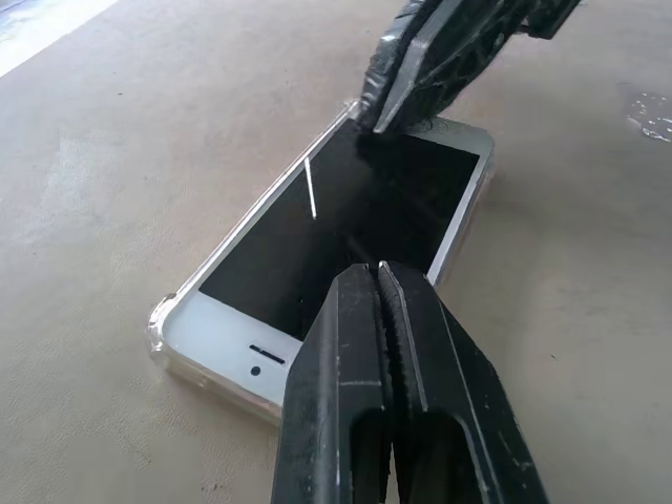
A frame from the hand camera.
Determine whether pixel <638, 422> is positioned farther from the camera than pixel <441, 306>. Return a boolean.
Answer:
True
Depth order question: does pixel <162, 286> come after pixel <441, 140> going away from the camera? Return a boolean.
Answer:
False
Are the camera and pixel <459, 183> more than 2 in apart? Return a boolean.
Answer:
True
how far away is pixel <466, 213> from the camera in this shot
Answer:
Around 5.0 in.
